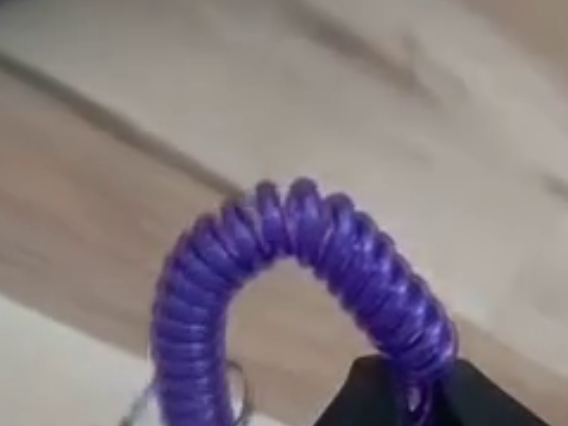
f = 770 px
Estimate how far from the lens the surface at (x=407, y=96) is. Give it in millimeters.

It's 160 mm away.

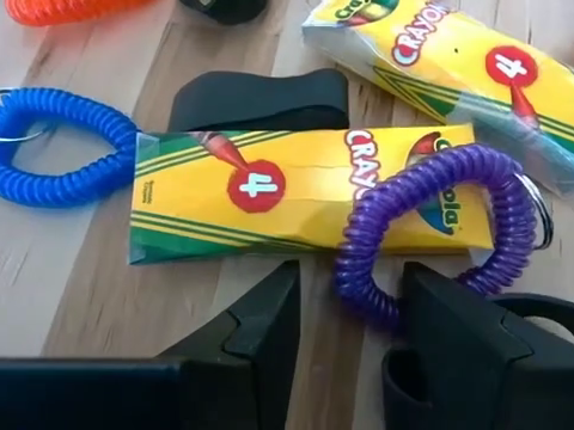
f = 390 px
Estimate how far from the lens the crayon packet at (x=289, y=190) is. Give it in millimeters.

It's 101 mm away.

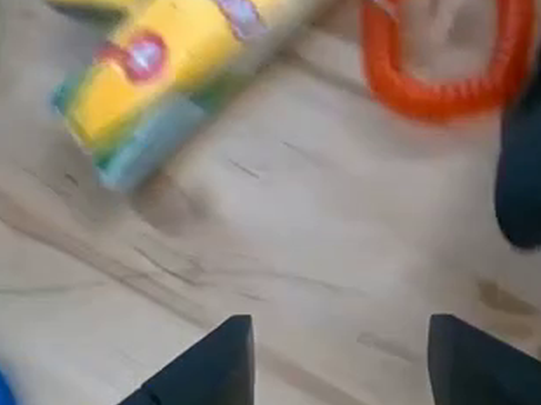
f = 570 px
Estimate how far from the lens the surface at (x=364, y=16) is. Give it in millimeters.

It's 161 mm away.

